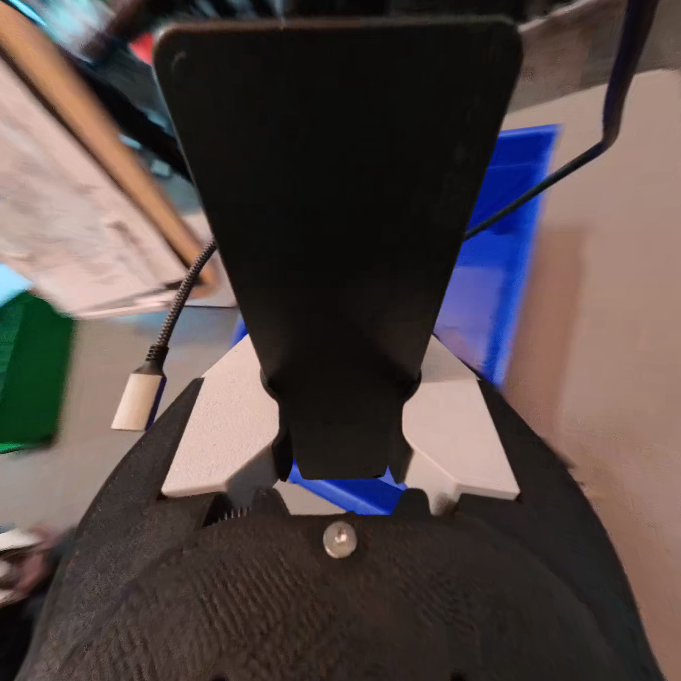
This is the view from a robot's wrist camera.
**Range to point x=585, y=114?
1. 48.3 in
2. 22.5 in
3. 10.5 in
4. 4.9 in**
3. 10.5 in

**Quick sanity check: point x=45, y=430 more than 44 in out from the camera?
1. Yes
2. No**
2. No

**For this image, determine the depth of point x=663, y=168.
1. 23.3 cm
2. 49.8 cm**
1. 23.3 cm

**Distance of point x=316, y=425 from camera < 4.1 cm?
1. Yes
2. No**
2. No

